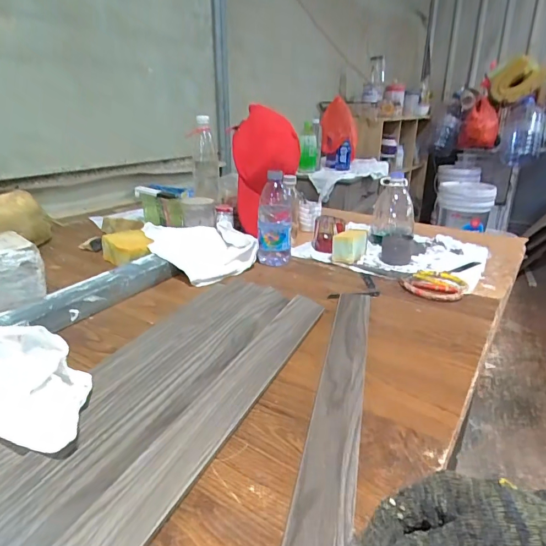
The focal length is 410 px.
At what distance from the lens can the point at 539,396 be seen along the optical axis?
1.91 m

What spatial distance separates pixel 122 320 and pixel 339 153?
1810 millimetres

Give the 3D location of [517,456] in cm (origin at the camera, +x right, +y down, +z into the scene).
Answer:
(91.3, 68.7, 153.2)

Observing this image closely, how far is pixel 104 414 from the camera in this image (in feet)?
1.32

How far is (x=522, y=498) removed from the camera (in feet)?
0.85

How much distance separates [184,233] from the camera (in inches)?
37.15

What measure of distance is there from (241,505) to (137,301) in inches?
17.19

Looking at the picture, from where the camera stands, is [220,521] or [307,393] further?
[307,393]

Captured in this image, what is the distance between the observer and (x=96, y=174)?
1419 mm

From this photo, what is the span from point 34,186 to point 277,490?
4.126ft

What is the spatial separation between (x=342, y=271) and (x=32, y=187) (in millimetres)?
1007

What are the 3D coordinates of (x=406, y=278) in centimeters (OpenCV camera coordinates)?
(26.2, 1.1, 80.4)

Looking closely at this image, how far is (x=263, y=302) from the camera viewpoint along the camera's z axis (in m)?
0.64

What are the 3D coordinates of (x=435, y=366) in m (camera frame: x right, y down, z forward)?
(0.215, 0.123, 0.542)

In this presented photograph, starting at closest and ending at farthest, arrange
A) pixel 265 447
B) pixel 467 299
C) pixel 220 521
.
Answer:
pixel 220 521 → pixel 265 447 → pixel 467 299

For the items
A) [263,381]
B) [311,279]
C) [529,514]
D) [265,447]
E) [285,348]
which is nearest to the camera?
[529,514]

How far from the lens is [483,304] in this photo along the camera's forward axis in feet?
2.38

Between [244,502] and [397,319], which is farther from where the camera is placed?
[397,319]

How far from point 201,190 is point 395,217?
0.60m

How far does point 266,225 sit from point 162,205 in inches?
14.70

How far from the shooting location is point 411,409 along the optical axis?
45.9 cm

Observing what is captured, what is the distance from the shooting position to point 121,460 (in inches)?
14.30

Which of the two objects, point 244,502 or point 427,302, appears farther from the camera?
point 427,302
